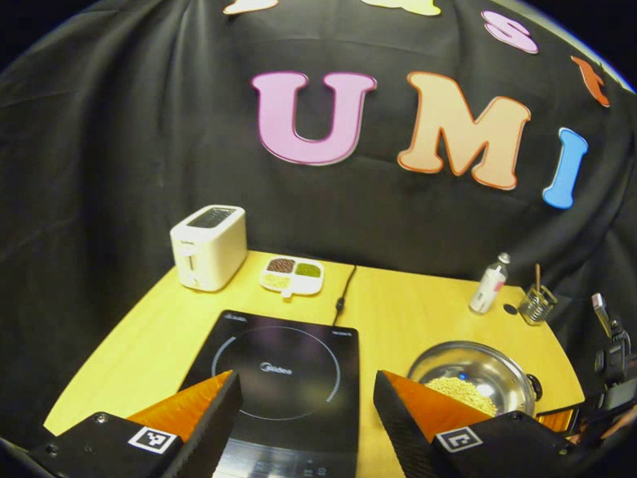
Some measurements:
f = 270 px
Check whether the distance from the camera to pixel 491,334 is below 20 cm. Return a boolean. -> False
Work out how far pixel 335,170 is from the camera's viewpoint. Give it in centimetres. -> Roughly 63.1 cm.
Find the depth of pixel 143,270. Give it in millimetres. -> Roughly 719 mm.
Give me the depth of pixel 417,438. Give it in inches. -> Roughly 2.6 in.
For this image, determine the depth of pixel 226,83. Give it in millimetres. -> Roughly 549 mm.
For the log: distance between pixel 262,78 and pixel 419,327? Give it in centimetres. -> Roughly 77.0 cm.
